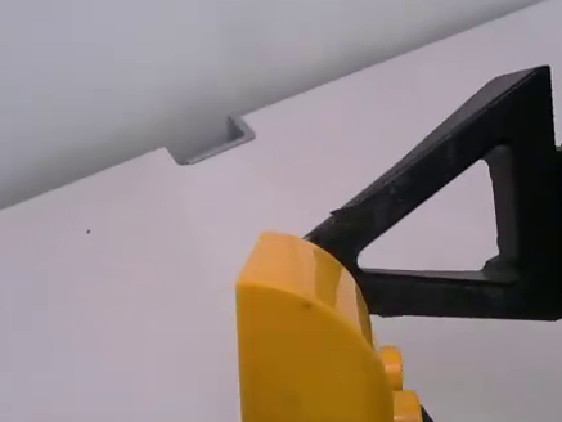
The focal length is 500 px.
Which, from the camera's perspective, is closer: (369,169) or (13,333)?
(13,333)

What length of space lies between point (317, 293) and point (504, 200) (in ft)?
0.276

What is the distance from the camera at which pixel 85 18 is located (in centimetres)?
34.7

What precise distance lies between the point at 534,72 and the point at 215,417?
0.225 metres

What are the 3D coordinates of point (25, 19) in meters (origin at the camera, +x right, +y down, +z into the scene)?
(-0.155, -0.115, 0.331)

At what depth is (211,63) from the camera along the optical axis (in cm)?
41.4

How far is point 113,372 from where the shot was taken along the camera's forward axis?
0.284 metres

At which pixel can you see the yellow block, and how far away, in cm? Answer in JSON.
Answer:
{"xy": [308, 416], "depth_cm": 6.2}

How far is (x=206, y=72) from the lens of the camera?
0.417 meters

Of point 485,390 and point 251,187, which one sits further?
point 251,187

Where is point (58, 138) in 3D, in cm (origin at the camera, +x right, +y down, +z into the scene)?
(-16.1, -5.2, 38.8)

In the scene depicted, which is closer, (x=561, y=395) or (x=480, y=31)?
(x=561, y=395)

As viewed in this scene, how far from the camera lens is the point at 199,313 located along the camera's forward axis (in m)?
0.307

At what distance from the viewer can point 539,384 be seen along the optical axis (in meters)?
0.262

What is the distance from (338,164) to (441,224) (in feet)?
0.308

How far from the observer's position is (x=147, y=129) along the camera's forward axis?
42.1cm

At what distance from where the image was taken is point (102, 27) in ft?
1.168

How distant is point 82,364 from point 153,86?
214mm
